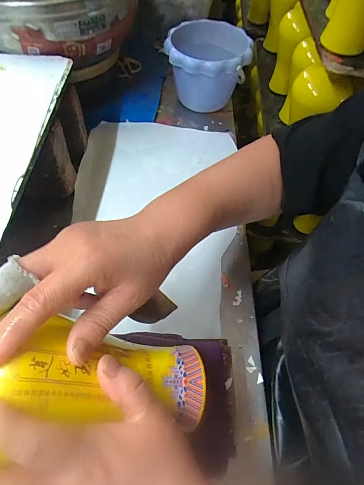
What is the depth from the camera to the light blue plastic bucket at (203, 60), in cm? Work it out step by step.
Edge pixels: (208, 19), (208, 113)
Real size across the view ≈ 18.9 cm
Apparent size = 113 − 19 = 94 px
Focal length ≈ 300 px
Distance from the camera = focal length × real size / apparent size = 300 × 18.9 / 94 = 60.3 cm
